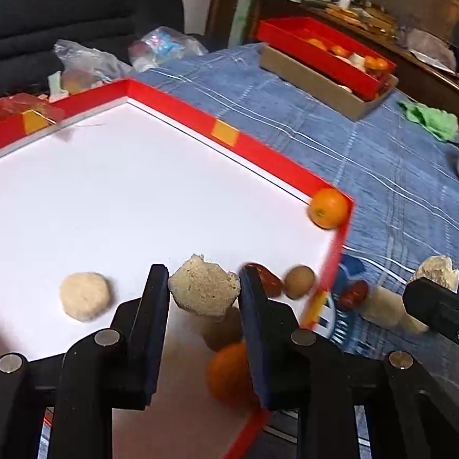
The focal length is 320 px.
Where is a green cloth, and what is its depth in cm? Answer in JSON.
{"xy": [438, 123], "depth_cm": 51.1}
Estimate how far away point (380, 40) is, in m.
0.777
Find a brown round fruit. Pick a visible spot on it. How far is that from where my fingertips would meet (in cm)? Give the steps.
Where the fingertips would meet: at (196, 278), depth ≈ 13.1 cm
Brown round fruit: at (298, 279), depth ≈ 19.2 cm
Ahead = object depth - fingertip depth = 19.2 - 13.1 = 6.1 cm
Right of the fingertips ≈ 6.4 cm
Down from the fingertips ≈ 1.9 cm
Straight-line distance = √(ahead² + right² + down²) = √(6.1² + 6.4² + 1.9²) = 9.0 cm
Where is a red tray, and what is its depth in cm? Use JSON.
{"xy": [289, 35], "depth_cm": 48.4}
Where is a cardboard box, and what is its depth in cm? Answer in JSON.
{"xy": [293, 71], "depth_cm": 48.6}
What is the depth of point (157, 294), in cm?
10.2
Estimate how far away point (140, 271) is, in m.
0.190
